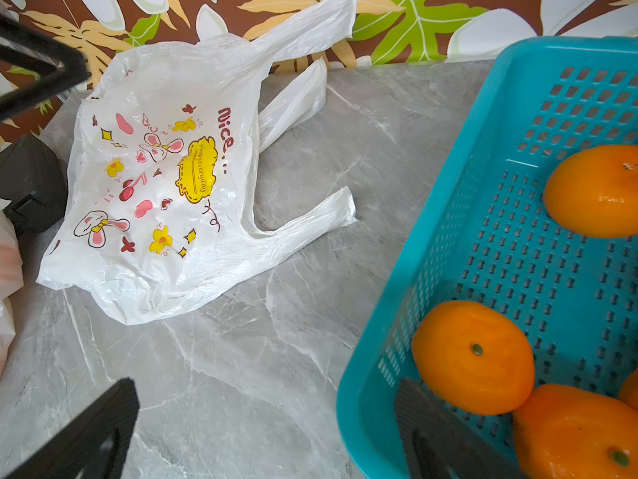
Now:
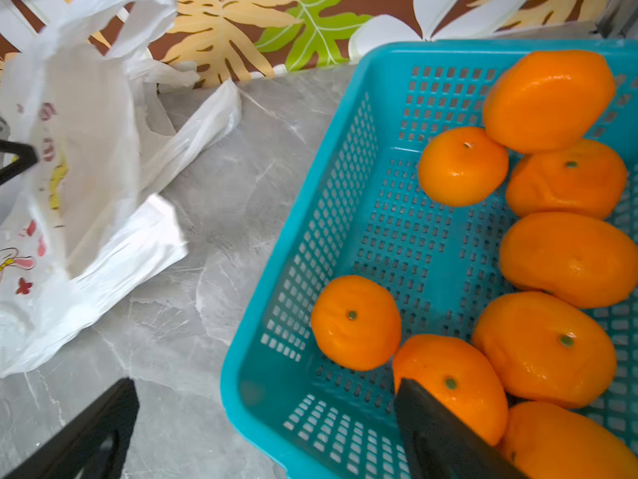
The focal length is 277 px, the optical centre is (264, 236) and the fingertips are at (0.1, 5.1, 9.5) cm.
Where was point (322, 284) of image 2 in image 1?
[425, 306]
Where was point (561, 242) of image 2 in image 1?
out of view
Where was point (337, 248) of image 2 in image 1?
[442, 267]
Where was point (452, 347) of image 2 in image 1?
[616, 411]
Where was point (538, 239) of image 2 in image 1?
out of view
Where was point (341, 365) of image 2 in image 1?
[453, 404]
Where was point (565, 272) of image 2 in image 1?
out of view
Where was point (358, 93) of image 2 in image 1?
[498, 92]
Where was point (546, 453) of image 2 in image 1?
out of view
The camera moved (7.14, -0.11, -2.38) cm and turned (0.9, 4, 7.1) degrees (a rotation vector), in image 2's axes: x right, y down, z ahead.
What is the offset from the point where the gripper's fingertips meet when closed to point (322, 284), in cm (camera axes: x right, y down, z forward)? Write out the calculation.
In image 1: (425, 306)
Lens distortion: small
Without the rotation = (425, 306) rotated by (-0.9, -4, -7.1) degrees = (408, 289)
Parallax in x = 408 - 322 = 86 px
Pixels from centre = 408 - 264 = 144 px
Depth = (focal length * move right - pixels from centre * move ahead) / parallax = (277 * 7.14 - 144 * (-2.38)) / 86 = (1977.78 - (-342.72)) / 86 = 2320.5 / 86 = 27.0 cm
Right of the camera: about 5.7 cm
Down from the camera: about 4.3 cm
From the fingertips = (right, down, depth) - fingertips = (5.7, 4.3, 27.0) - (0.1, 5.1, 9.5) = (5.6, -0.8, 17.5) cm
Between the fingers? no
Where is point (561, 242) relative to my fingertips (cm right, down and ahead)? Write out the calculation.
In image 1: out of view, so can't triangulate
Depth: about 19.8 cm
Right of the camera: about 21.4 cm
Down from the camera: about 0.4 cm
From the fingertips = (right, down, depth) - fingertips = (21.4, 0.4, 19.8) - (0.1, 5.1, 9.5) = (21.3, -4.7, 10.3) cm
Between the fingers? no
